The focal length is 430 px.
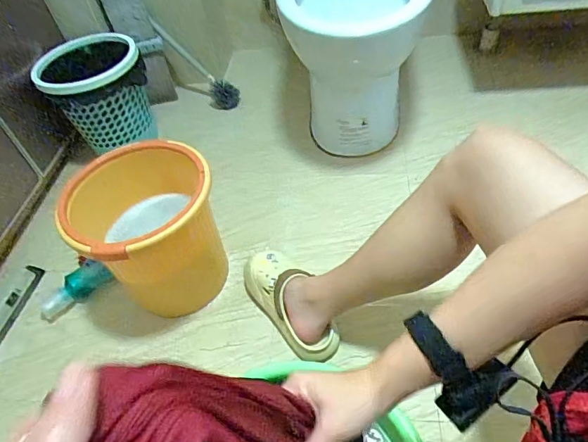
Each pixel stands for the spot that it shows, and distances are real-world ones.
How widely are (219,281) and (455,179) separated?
540 mm

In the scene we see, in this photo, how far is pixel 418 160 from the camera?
1.099 m

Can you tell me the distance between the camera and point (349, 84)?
950mm

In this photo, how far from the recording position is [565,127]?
3.626ft

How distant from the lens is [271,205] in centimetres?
104.0

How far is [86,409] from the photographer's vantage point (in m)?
0.146

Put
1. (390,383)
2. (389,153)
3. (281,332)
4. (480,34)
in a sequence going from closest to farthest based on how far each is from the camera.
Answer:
(390,383), (281,332), (389,153), (480,34)

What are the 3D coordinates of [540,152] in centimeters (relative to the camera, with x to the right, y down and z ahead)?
(28.2, -7.8, 48.7)

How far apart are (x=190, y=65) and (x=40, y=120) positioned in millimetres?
450

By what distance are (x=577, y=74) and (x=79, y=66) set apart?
1.280m

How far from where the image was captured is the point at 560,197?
48.5cm

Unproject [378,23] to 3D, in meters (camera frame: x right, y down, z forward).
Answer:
(0.257, -0.598, 1.293)

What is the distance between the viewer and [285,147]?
1165 mm

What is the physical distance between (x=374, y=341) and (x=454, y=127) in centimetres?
61.5

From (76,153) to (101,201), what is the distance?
1.116ft

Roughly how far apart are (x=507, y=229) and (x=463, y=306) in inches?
8.82

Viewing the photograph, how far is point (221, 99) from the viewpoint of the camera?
1.312 metres

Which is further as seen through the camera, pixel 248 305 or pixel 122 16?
pixel 122 16

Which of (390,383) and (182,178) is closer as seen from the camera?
(390,383)

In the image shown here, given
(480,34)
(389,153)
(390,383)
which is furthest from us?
(480,34)

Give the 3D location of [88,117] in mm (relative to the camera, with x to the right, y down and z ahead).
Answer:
(-525, -265, 1089)

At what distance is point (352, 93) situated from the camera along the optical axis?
983mm
